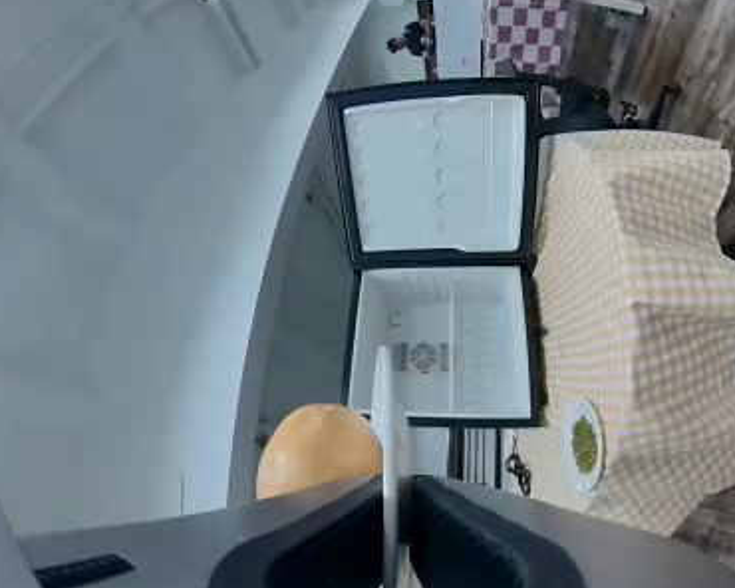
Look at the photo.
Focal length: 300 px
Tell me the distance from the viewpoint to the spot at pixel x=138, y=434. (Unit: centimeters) 176.0 centimeters
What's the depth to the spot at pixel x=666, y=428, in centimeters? 25.5 centimeters
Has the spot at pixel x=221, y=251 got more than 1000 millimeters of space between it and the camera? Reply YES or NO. YES
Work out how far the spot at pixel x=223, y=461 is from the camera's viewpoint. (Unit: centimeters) 148.3 centimeters
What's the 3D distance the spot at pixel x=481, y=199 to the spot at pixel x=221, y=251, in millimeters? 2050 millimeters
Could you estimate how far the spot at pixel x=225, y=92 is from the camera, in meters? 3.318 meters
